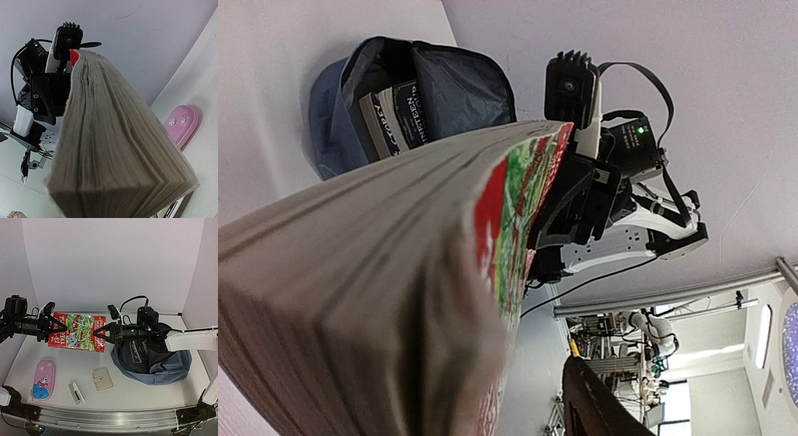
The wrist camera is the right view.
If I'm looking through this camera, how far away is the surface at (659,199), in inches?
16.7in.
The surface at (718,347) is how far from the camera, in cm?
378.8cm.
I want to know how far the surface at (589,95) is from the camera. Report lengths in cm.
19.7cm.
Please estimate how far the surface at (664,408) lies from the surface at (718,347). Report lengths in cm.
263.6cm.
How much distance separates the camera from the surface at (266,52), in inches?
11.2in.
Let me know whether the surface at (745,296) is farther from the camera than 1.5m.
Yes.
